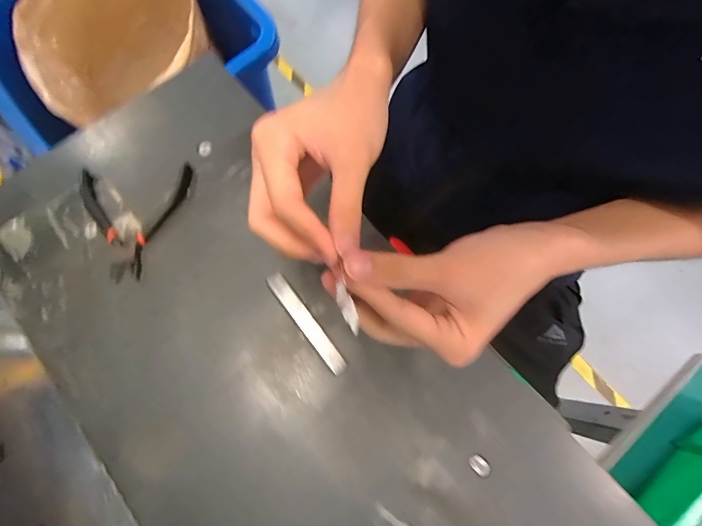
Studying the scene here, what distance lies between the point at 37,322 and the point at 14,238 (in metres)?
0.10

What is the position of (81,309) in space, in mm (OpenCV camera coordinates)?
(-235, 41, 313)

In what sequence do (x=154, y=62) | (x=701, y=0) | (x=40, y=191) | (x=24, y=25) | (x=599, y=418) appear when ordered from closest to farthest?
(x=701, y=0) → (x=40, y=191) → (x=599, y=418) → (x=24, y=25) → (x=154, y=62)

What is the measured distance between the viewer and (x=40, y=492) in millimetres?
277

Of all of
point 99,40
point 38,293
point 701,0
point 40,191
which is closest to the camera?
point 701,0

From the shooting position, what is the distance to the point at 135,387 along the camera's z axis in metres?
0.30

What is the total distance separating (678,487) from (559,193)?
0.914ft

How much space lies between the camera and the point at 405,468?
0.29 m

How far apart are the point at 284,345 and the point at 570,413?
20.51 inches

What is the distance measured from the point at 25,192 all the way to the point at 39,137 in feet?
2.43

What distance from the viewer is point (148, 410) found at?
11.61 inches

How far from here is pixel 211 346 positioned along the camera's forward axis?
12.24 inches

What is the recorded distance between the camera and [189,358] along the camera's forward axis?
309mm

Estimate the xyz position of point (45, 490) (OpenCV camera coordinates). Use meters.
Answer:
(-0.237, 0.176, 0.277)

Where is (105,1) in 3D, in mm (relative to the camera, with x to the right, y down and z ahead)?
(-487, -517, 719)

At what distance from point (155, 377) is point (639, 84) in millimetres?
424

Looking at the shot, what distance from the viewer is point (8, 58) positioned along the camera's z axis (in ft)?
2.47

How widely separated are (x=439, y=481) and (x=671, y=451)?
0.27 metres

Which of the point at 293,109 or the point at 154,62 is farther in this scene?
the point at 154,62

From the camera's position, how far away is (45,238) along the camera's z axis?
33.3cm

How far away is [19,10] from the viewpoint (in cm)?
58.7

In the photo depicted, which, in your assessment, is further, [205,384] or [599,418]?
[599,418]

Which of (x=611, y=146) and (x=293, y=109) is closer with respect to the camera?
(x=293, y=109)
